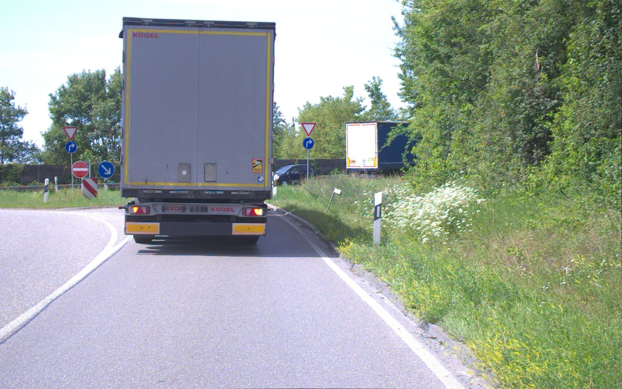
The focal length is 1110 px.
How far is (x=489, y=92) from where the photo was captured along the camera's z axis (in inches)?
1174

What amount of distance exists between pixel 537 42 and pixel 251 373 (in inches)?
677

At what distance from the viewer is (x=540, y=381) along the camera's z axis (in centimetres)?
661

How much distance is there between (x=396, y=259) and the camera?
52.3ft

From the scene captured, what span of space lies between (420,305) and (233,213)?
8.59 metres

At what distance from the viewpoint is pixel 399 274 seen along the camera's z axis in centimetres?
1384

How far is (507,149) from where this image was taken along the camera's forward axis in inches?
981

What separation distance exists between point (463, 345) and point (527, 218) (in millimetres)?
10795

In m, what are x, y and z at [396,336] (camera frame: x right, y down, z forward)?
(0.81, 1.34, 10.27)

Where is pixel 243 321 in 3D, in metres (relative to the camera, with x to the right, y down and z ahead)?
(-0.65, 1.29, 11.00)

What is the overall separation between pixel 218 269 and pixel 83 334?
6.30 m

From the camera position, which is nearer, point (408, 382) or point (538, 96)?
point (408, 382)

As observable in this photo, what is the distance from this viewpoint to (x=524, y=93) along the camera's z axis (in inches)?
910

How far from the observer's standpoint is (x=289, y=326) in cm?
1090

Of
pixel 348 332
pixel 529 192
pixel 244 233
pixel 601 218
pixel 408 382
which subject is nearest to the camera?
pixel 408 382

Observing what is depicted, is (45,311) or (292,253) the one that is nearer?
(45,311)

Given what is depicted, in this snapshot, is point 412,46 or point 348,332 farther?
point 412,46

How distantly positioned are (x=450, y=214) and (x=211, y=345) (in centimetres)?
1310

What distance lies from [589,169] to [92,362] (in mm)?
12468

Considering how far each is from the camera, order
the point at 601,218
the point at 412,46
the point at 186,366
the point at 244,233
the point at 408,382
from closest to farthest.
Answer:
1. the point at 408,382
2. the point at 186,366
3. the point at 601,218
4. the point at 244,233
5. the point at 412,46

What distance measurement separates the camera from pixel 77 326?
10725 mm

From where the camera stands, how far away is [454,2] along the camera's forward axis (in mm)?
27964

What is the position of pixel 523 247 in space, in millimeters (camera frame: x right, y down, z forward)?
(3411, 899, 17670)
